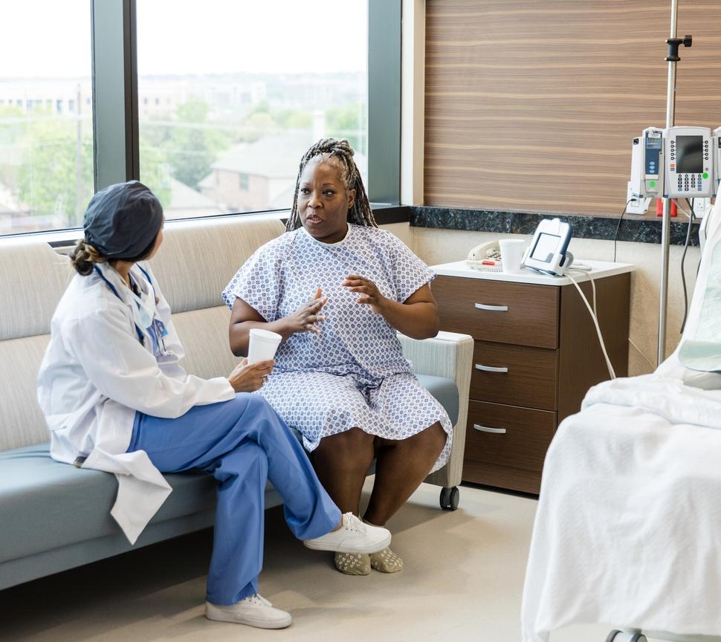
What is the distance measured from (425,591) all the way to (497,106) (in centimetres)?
218

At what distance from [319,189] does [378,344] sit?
49cm

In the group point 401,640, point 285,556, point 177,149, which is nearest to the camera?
point 401,640

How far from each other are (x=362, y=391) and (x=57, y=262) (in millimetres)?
950

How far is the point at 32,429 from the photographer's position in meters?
2.76

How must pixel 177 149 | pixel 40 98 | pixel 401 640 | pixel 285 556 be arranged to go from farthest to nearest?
pixel 177 149, pixel 40 98, pixel 285 556, pixel 401 640

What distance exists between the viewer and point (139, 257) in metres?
2.43

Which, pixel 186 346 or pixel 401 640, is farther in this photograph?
pixel 186 346

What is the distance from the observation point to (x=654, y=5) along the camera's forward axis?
3.72 m

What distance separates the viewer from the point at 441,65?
170 inches

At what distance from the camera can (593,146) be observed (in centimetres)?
393

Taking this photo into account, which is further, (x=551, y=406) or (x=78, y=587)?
(x=551, y=406)

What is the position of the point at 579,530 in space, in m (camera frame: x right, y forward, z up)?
(0.41, 1.91, -0.39)

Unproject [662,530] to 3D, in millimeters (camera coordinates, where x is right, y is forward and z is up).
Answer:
(533, 1804, -369)

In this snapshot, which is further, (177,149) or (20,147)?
(177,149)

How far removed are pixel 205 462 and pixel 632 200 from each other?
1.96m

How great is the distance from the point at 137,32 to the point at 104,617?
6.28ft

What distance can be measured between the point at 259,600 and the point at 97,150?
1.68 meters

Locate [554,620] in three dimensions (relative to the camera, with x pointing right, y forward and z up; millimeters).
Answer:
(361, 1907, -559)

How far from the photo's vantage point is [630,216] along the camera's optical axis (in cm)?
381

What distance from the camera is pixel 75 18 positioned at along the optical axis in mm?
3422

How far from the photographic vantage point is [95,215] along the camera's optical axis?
2377 mm

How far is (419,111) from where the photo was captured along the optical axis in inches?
172
